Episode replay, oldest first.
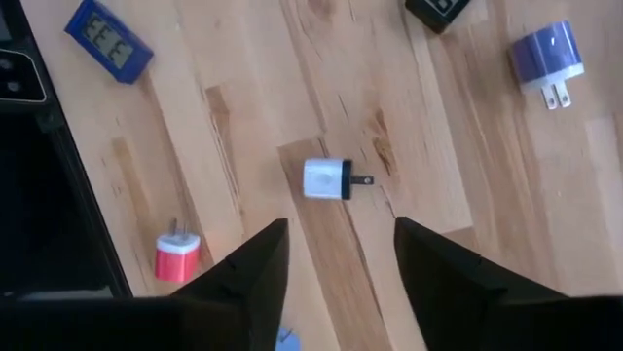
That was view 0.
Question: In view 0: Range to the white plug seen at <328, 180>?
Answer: About 22.5 centimetres

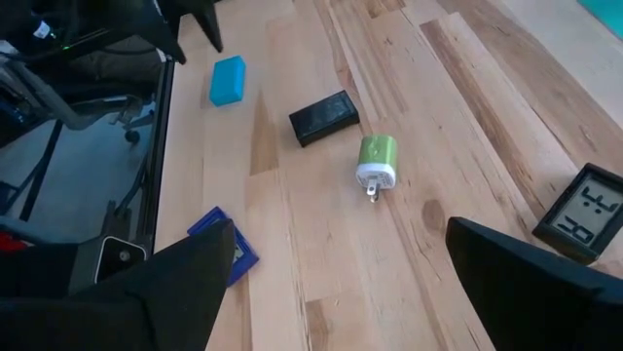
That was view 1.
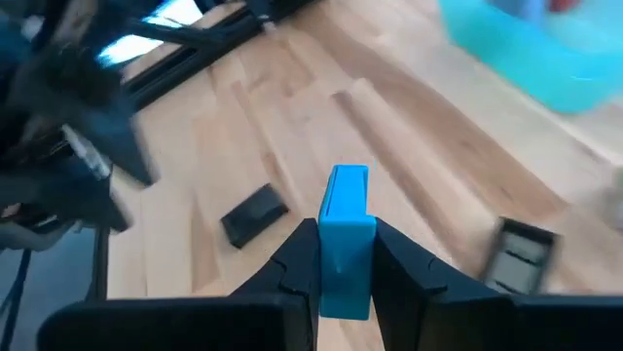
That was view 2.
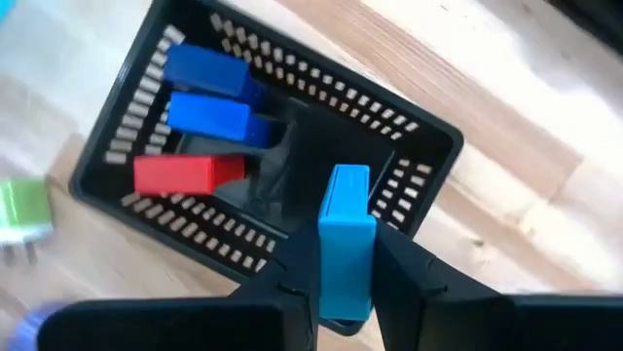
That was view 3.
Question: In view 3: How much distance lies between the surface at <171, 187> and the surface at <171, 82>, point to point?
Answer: About 4.4 centimetres

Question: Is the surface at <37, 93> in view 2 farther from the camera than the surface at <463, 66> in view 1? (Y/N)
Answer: N

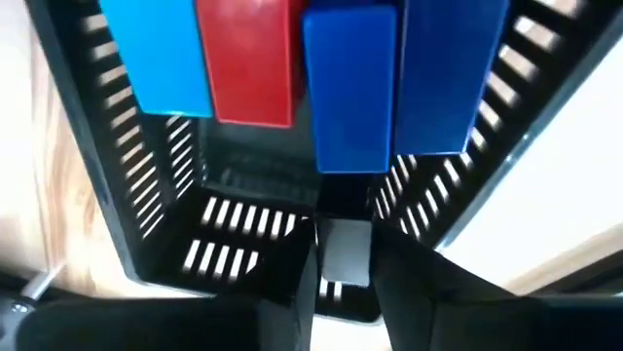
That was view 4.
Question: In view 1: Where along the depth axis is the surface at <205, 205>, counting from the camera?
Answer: About 30.7 centimetres

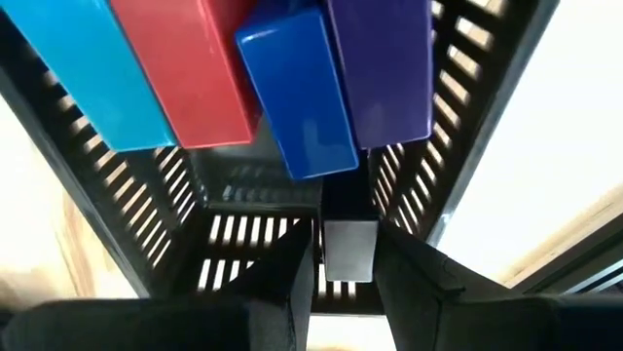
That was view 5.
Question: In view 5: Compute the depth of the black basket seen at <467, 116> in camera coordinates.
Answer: About 7.9 centimetres

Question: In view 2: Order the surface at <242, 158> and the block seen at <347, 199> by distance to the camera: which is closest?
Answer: The block seen at <347, 199>

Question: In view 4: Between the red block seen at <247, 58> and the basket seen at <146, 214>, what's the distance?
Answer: About 9.7 centimetres

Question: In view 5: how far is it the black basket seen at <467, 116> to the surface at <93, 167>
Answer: About 10.7 centimetres

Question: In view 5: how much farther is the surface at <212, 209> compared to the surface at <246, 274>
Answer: About 10.6 centimetres

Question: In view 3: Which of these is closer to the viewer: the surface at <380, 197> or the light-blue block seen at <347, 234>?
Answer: The light-blue block seen at <347, 234>

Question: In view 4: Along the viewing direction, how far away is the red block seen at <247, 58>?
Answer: About 5.7 centimetres

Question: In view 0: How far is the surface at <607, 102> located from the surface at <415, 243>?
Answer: About 22.8 centimetres

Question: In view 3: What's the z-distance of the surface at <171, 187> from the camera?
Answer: About 13.4 centimetres

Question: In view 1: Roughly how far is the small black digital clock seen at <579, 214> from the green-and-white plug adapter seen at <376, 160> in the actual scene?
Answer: About 13.8 centimetres

